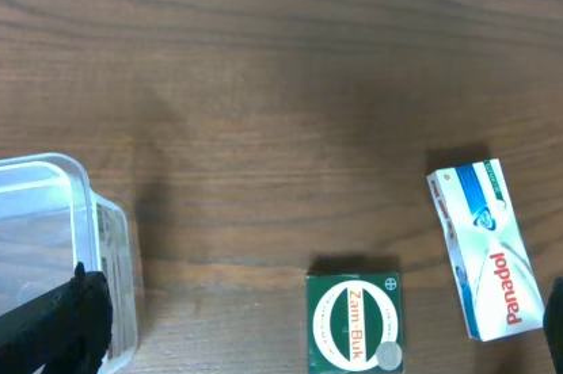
Input: need width of the white Panadol box near (486, 251)
Output: about 51 mm
Input: Find the distance between the white Panadol box near (486, 251) and the camera.
Output: about 302 mm
Input: What is the longest dimension of the white Panadol box near (486, 251)?
Output: about 118 mm
Input: Depth estimate for the Zam-Buk box near (356, 324), please.
Output: about 286 mm
